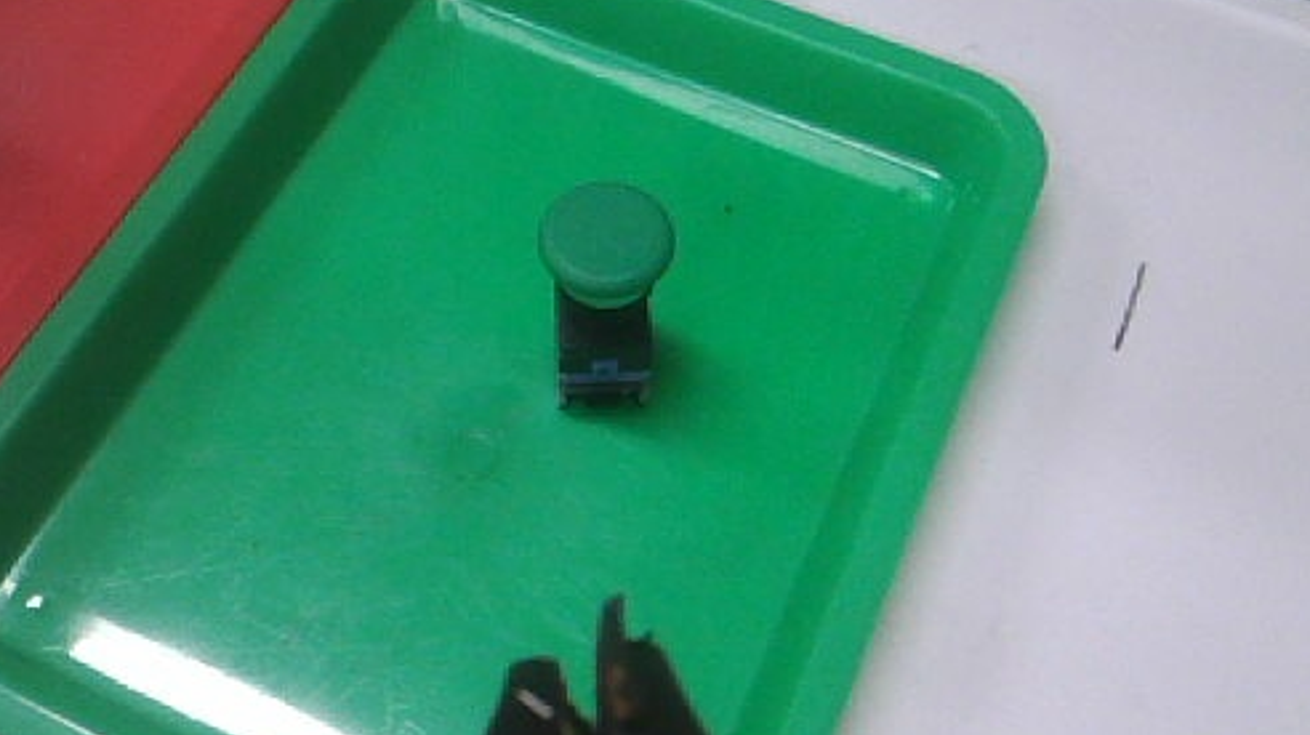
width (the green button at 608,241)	36 millimetres.
